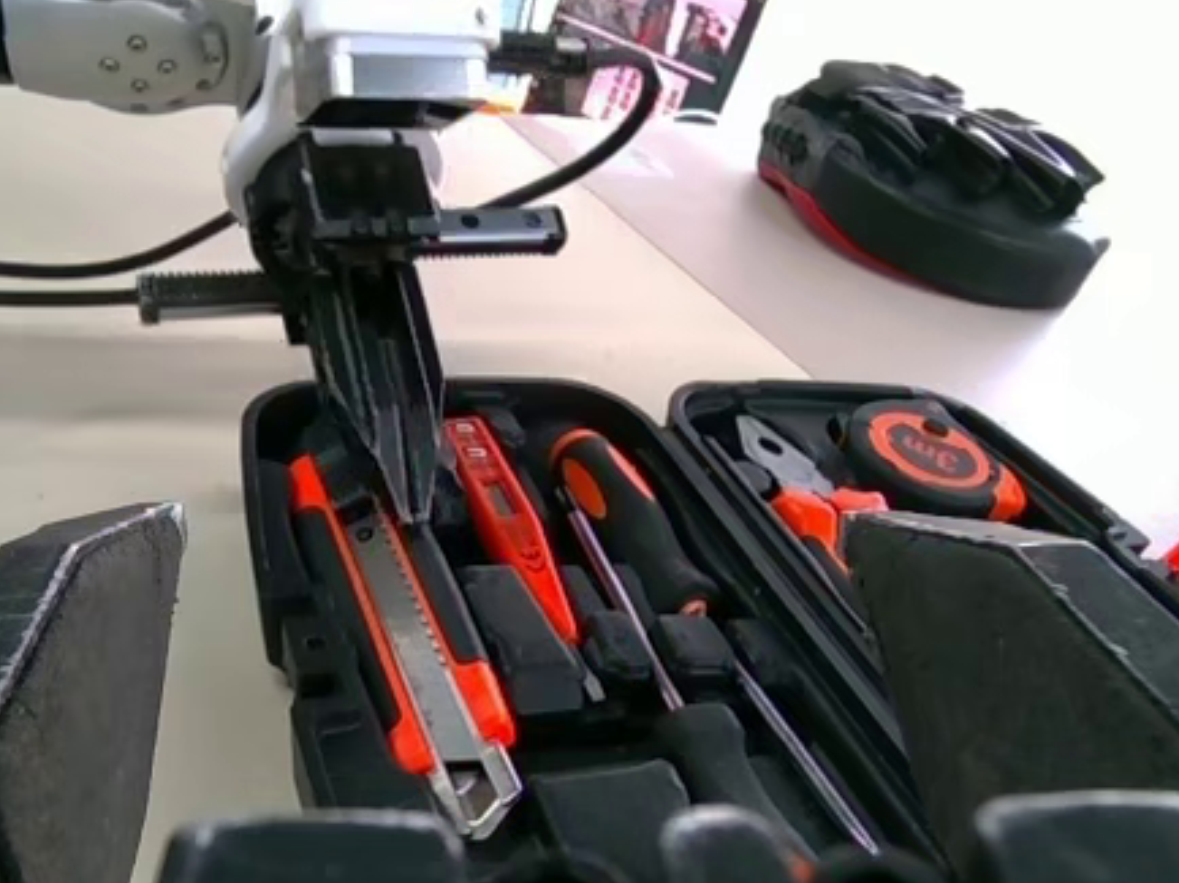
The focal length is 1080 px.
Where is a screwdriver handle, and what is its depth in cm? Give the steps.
Location: (593, 471)
Endpoints: (604, 542), (657, 505)
Size in pixels = √((657 - 604)² + (542 - 505)²) = 65 px
True size ≈ 1.9 cm
Distance from the camera = focal length · true size / size in pixels = 1080 · 1.9 / 65 = 31.6 cm
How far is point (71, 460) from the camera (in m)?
0.327
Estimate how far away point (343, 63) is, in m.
0.233
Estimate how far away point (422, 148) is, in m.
0.285
